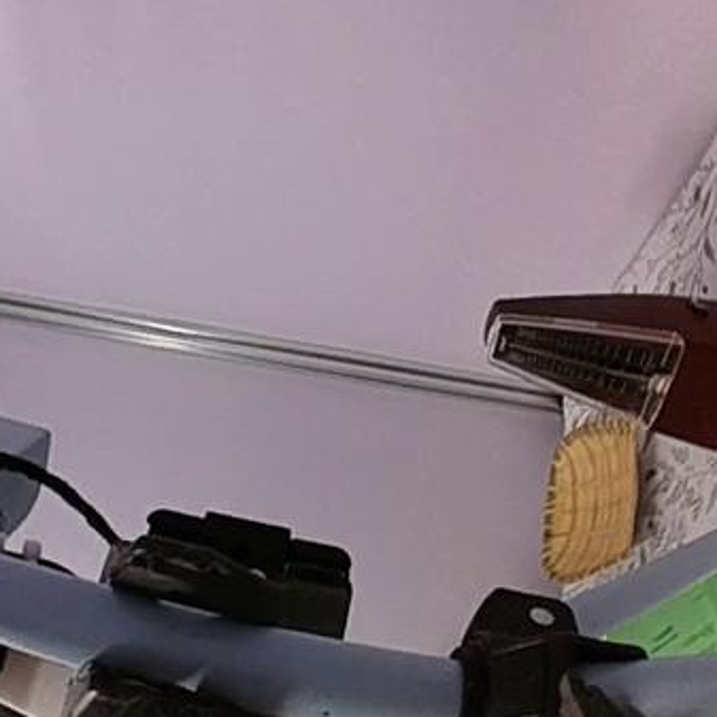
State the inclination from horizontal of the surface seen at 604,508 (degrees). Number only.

7

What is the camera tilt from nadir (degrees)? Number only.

87

